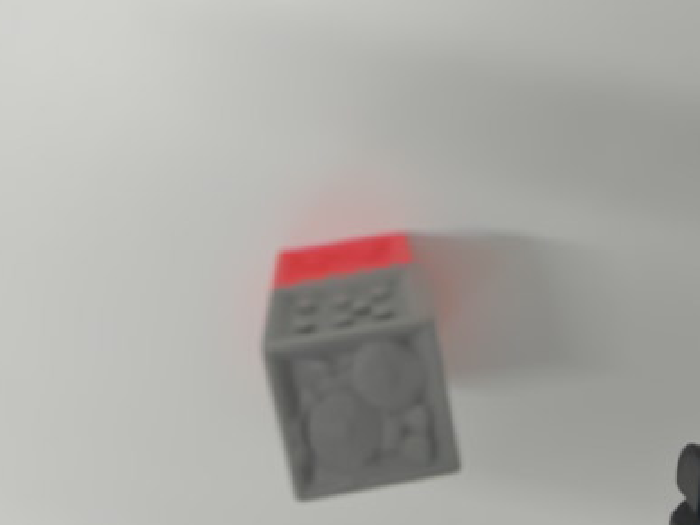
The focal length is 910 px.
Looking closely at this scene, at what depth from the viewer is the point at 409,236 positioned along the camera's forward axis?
1.223 feet

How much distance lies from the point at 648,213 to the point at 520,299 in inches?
2.44

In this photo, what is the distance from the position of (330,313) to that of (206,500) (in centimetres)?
15.0

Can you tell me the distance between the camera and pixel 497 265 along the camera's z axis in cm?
37.7

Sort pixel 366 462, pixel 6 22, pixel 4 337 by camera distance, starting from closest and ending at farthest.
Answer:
pixel 366 462, pixel 6 22, pixel 4 337

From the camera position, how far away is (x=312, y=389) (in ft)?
0.924

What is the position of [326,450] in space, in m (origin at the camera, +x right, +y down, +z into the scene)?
(-0.007, 0.058, 0.286)

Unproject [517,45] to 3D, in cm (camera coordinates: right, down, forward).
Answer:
(6.5, -8.4, 35.1)

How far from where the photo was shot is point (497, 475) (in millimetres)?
406

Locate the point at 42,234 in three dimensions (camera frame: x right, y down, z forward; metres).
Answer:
(-0.125, -0.011, 0.369)

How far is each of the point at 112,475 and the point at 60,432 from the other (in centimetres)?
3.0

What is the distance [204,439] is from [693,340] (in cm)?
21.2

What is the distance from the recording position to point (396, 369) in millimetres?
279

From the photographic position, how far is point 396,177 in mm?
365

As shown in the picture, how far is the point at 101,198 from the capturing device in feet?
1.198

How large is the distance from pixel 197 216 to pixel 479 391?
0.462ft

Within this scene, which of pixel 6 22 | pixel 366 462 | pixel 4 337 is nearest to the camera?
pixel 366 462

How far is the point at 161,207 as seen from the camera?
1.205 ft

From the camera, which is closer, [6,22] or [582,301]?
[6,22]

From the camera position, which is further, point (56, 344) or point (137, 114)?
point (56, 344)

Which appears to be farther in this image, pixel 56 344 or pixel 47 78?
pixel 56 344

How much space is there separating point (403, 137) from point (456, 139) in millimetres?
21

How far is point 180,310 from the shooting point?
1.248 feet
